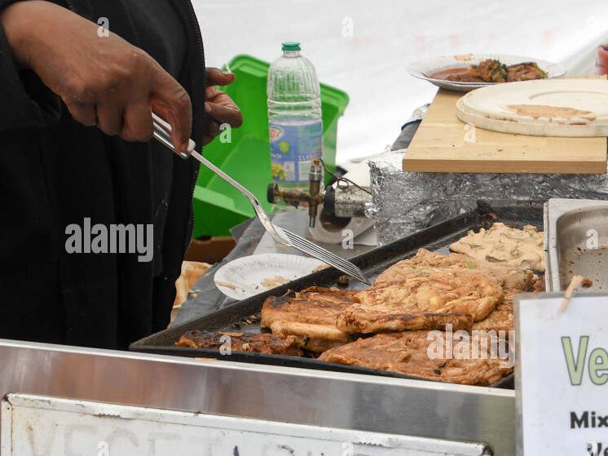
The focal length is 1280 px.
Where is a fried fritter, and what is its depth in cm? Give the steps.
Pixel: (429, 356)
Endpoints: (325, 351), (509, 360)
Apparent size = sqrt((509 - 325)^2 + (360 - 351)^2) = 184 px
Physical size: about 12.6 cm
Distance from the camera = focal length * physical size / apparent size = 1280 * 12.6 / 184 = 87.7 cm
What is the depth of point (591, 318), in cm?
67.0
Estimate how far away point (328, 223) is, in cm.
139.3
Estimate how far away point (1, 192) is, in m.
1.05
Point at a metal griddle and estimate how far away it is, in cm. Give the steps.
Pixel: (329, 280)
Endpoints: (129, 350), (539, 216)
Apparent size = sqrt((539 - 129)^2 + (350 - 216)^2) = 431 px
Physical size: about 36.1 cm
Distance from the camera = focal length * physical size / apparent size = 1280 * 36.1 / 431 = 107.2 cm
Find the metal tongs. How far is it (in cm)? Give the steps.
Pixel: (266, 223)
Endpoints: (152, 114), (367, 282)
Apparent size = sqrt((367 - 152)^2 + (282 - 114)^2) = 273 px
Physical size: about 22.1 cm
Distance from the camera = focal length * physical size / apparent size = 1280 * 22.1 / 273 = 103.6 cm
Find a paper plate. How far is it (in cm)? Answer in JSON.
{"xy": [573, 108], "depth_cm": 121.2}
